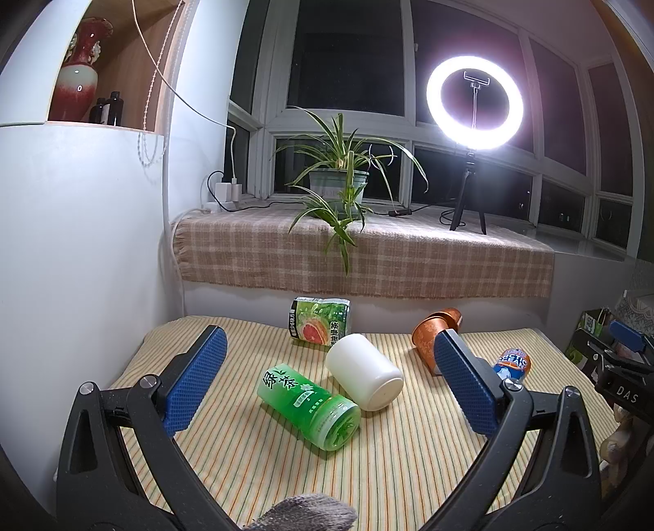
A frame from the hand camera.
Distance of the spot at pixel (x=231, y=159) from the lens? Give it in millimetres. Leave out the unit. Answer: 818
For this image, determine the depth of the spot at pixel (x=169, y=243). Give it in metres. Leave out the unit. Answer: 0.473
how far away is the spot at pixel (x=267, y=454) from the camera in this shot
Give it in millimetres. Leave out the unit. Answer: 213
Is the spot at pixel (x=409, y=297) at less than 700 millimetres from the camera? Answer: yep
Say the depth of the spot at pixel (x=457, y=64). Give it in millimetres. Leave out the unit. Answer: 442
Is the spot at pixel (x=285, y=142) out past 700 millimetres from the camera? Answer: yep
